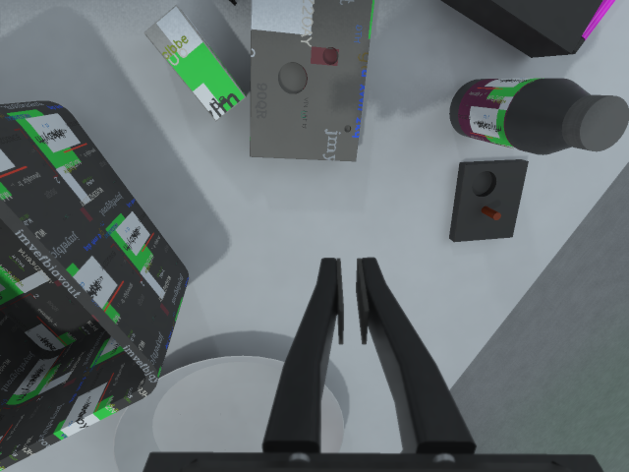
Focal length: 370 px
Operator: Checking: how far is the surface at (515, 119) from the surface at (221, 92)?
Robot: 19.5 centimetres
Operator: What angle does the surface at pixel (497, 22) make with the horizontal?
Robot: 90 deg
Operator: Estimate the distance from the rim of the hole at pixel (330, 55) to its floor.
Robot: 0.5 centimetres
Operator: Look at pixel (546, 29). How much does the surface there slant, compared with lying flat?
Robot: 0 deg
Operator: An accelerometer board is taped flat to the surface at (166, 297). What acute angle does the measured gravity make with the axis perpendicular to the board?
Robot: 90 deg
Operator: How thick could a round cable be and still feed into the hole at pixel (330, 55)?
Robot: 1.1 centimetres
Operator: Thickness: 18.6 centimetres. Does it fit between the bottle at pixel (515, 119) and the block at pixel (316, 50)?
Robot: no
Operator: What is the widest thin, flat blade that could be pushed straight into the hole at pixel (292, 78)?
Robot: 2.1 centimetres
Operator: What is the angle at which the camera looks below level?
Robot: 66 deg
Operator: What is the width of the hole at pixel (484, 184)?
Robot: 2.4 centimetres
